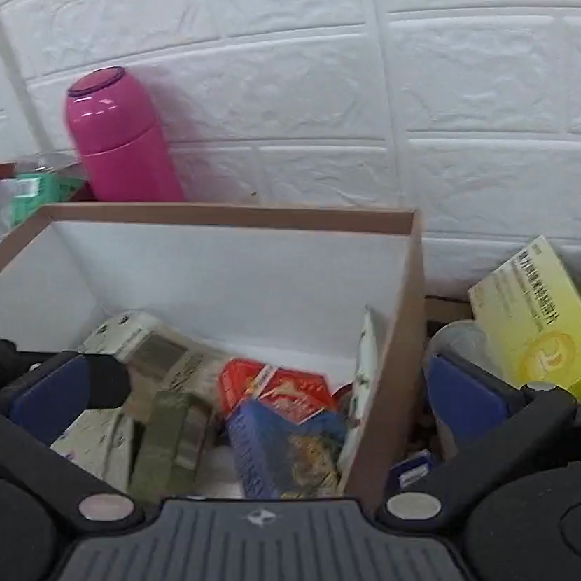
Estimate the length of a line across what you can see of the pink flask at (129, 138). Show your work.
Physical size ≈ 6.3 cm
Endpoints: (77, 155), (162, 128)
Size in the image = √((162 − 77)² + (155 − 128)²) = 89 px
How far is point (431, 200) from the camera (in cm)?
33.0
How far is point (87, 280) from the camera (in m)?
0.38
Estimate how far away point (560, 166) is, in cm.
27.5
